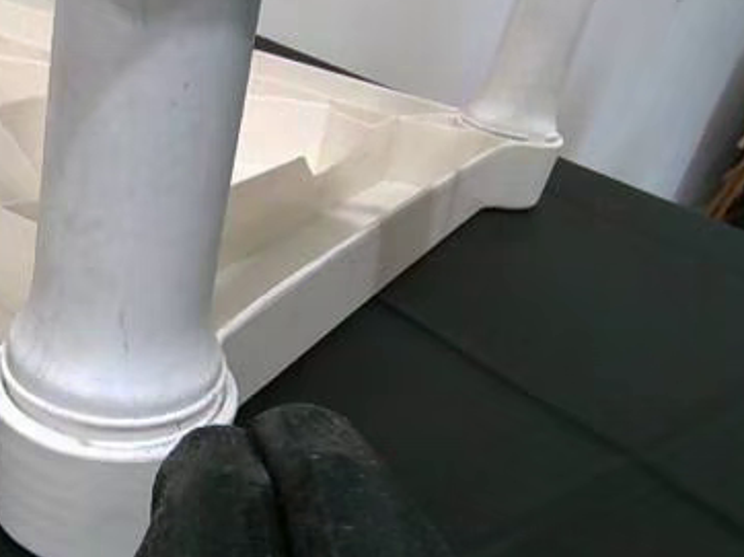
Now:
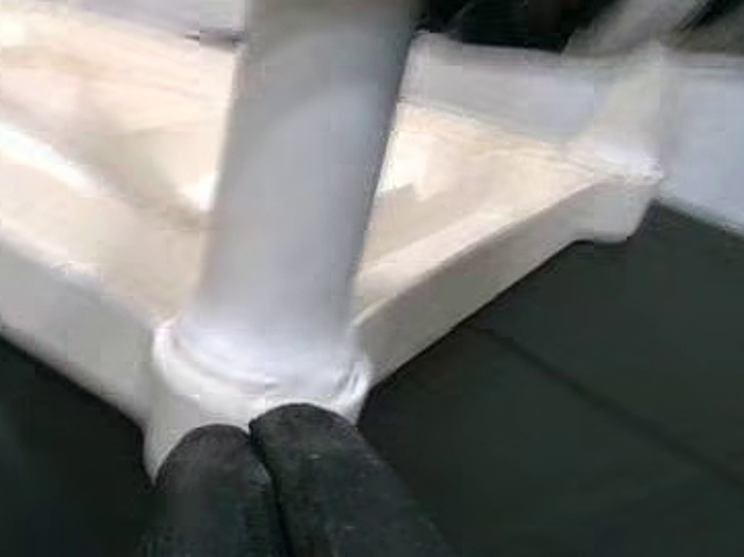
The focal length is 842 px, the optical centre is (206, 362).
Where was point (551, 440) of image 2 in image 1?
[448, 437]
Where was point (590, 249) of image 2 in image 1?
[497, 217]
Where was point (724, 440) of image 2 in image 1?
[627, 425]
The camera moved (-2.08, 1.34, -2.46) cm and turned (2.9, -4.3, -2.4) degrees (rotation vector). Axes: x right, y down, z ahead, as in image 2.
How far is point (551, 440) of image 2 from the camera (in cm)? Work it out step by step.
Same point in image 1: (448, 437)
Lens distortion: small
Without the rotation = (448, 437) rotated by (-2.9, 4.3, 2.4) degrees = (515, 494)
Parallax in y = 494 - 440 = 54 px
Pixels from centre = 494 - 362 = 132 px
Depth = (focal length * move down - pixels from centre * move ahead) / parallax = (842 * 1.34 - 132 * (-2.46)) / 54 = (1128.28 - (-324.72)) / 54 = 1453 / 54 = 26.9 cm
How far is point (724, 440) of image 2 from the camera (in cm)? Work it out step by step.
Same point in image 1: (627, 425)
Lens distortion: small
Without the rotation = (627, 425) rotated by (-2.9, 4.3, 2.4) degrees = (708, 491)
Parallax in y = 491 - 440 = 51 px
Pixels from centre = 491 - 362 = 129 px
Depth = (focal length * move down - pixels from centre * move ahead) / parallax = (842 * 1.34 - 129 * (-2.46)) / 51 = (1128.28 - (-317.34)) / 51 = 1445.62 / 51 = 28.3 cm
